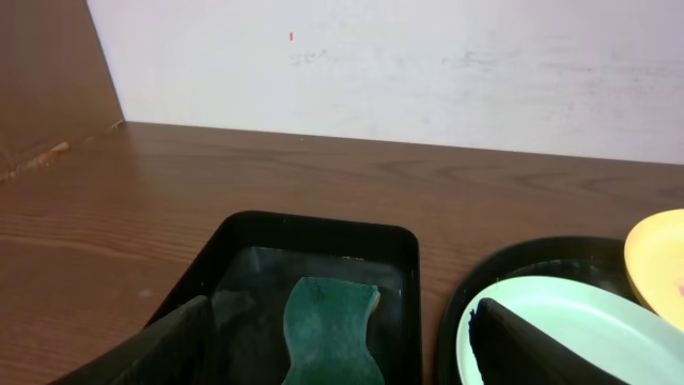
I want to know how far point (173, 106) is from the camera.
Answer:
65.4 cm.
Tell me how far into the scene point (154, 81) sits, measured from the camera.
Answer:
63.6 cm.
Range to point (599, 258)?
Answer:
35.2 cm.
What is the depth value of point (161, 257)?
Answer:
35.7 cm.
